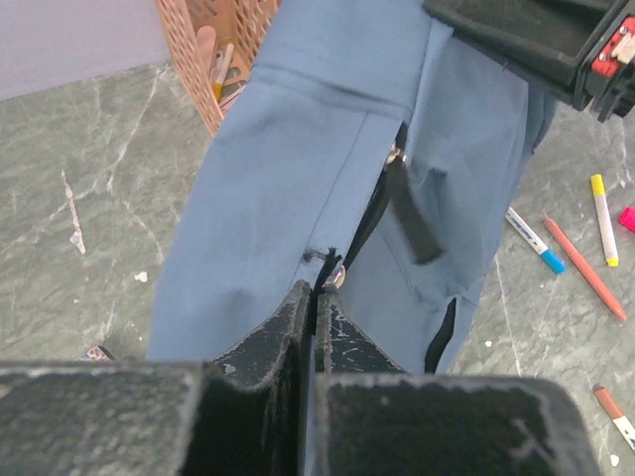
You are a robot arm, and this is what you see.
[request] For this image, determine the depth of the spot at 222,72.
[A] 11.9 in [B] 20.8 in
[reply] [B]
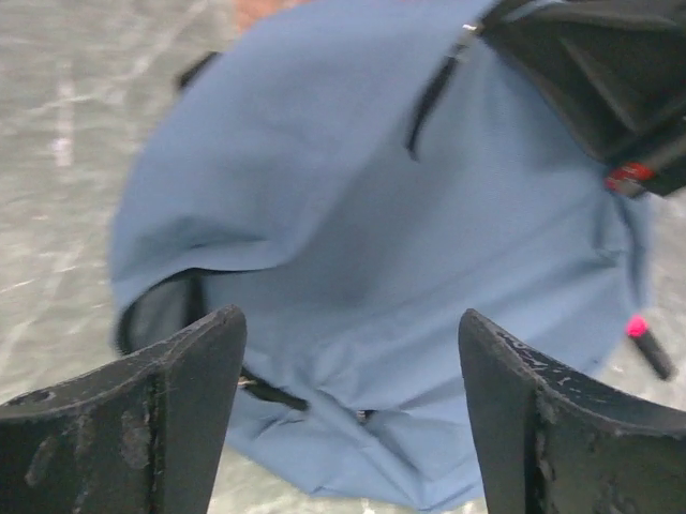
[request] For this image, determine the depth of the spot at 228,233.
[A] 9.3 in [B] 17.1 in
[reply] [A]
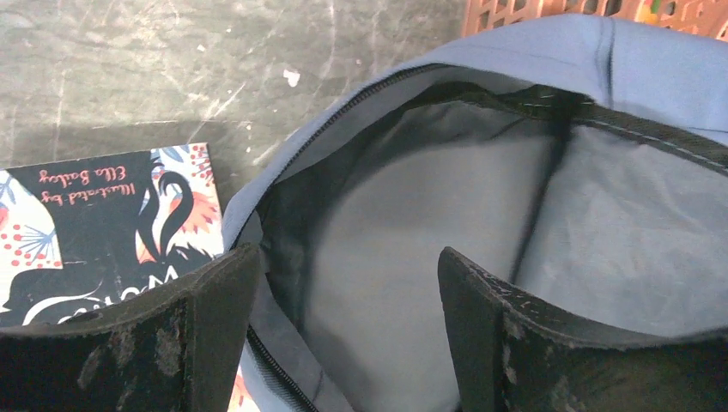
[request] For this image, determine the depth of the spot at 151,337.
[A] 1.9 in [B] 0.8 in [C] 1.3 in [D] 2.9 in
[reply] [D]
